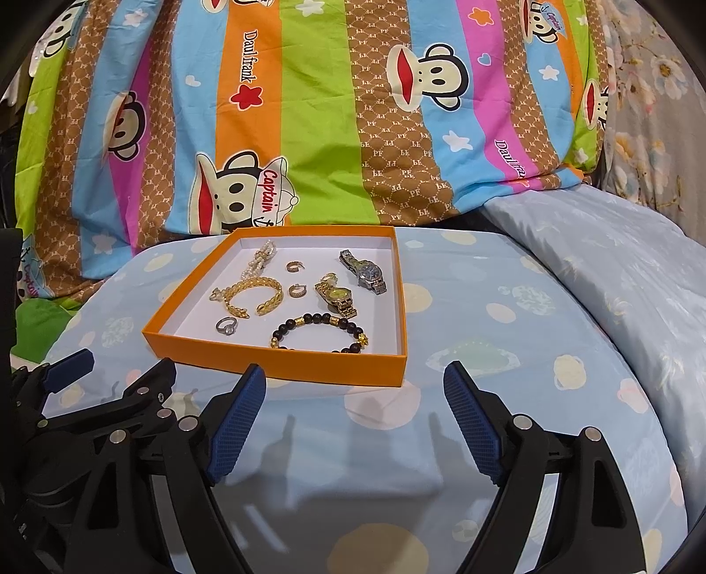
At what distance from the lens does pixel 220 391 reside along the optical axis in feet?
0.564

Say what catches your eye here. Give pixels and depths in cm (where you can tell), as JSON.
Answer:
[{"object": "silver watch", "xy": [364, 270], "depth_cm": 27.3}, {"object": "silver ring", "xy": [227, 326]}, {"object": "black bead bracelet", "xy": [320, 334]}, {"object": "orange tray", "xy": [282, 367], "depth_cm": 17.2}, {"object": "pale blue pillow", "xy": [617, 265]}, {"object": "gold watch", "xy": [337, 297], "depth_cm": 23.7}]

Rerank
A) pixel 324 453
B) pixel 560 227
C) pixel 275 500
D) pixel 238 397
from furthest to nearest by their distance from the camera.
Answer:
pixel 560 227 → pixel 324 453 → pixel 275 500 → pixel 238 397

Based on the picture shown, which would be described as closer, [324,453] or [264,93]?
[324,453]

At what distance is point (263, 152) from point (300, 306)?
0.361 metres

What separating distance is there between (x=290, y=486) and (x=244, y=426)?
0.224ft

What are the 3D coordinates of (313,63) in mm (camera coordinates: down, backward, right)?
(-490, -414, -87)

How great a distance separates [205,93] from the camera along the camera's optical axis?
1.239ft

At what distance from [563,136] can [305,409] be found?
33.60 inches

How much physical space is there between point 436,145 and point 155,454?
0.584m

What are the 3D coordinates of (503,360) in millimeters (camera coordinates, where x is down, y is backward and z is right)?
(50, -187, 116)

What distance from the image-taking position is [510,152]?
1.610 feet

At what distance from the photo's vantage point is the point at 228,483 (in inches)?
4.68

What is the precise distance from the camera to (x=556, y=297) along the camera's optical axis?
0.248 meters

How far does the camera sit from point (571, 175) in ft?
1.765

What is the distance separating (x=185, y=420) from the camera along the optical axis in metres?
0.068

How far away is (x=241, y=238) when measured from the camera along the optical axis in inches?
13.55

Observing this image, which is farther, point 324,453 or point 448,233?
point 448,233
